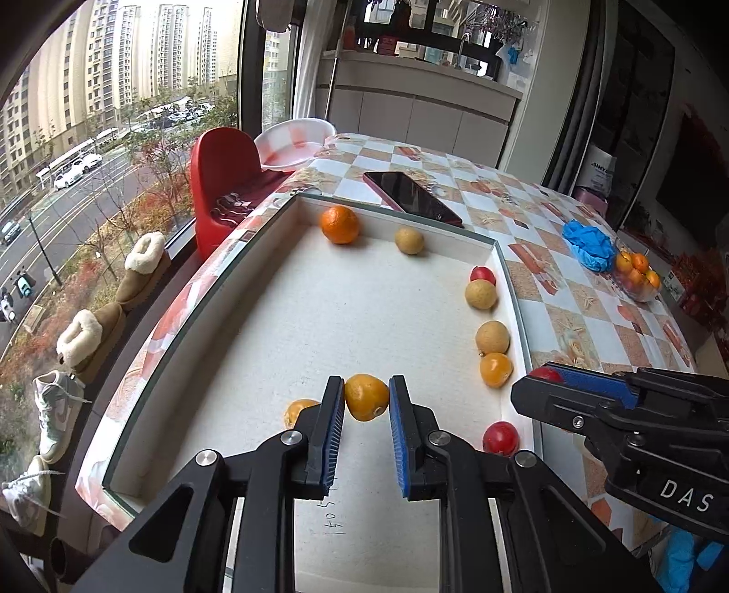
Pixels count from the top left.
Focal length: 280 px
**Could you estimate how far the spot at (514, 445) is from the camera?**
13.1cm

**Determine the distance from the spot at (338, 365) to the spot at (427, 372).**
5.8cm

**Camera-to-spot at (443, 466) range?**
7.1cm

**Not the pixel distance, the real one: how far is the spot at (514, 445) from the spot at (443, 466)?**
9.0cm

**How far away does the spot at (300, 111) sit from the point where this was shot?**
130.3cm

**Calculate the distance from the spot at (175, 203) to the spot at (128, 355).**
71.7cm

